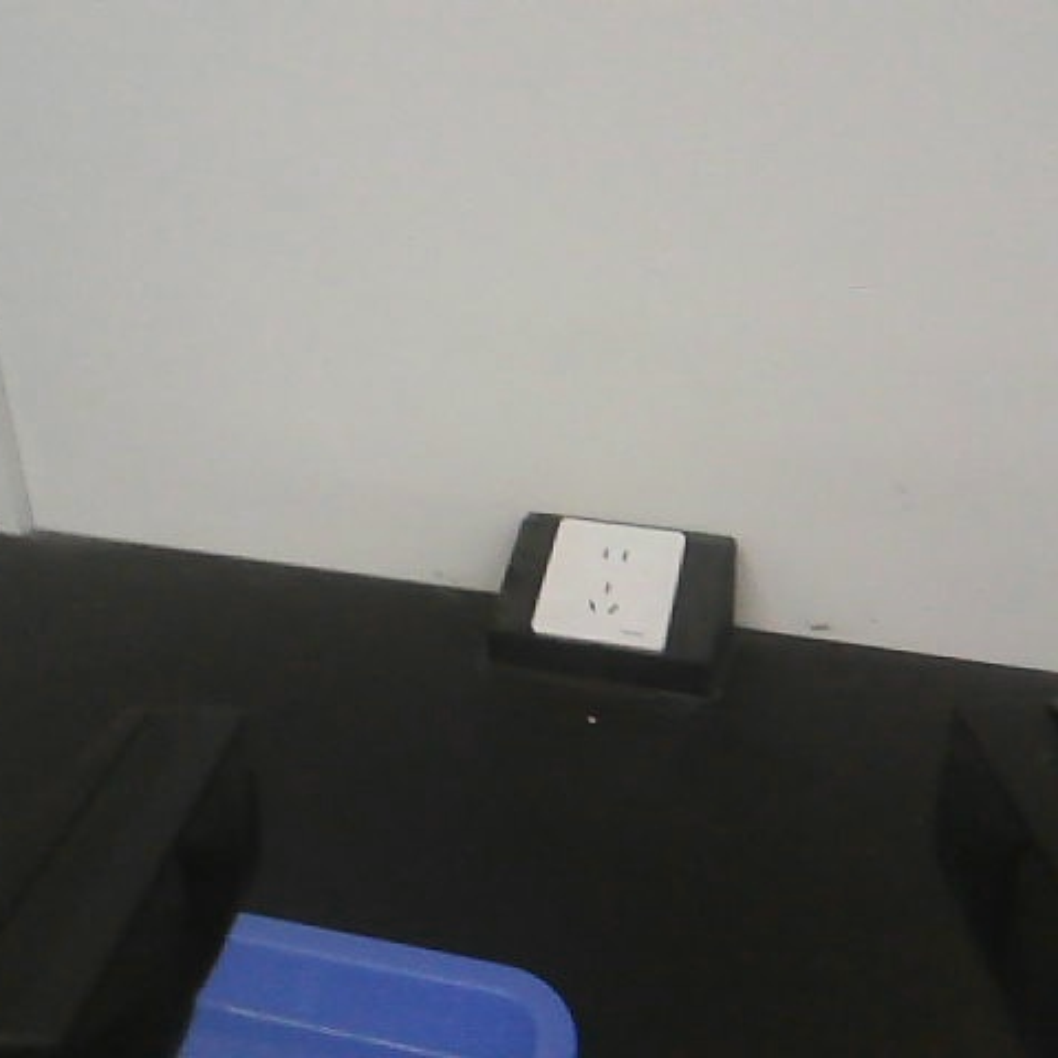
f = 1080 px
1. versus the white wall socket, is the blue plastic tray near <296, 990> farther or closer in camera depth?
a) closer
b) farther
a
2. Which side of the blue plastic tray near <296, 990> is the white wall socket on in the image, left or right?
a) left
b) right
b
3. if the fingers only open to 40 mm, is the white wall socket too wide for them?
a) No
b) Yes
b
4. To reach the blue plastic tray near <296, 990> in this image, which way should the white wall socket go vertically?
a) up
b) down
b
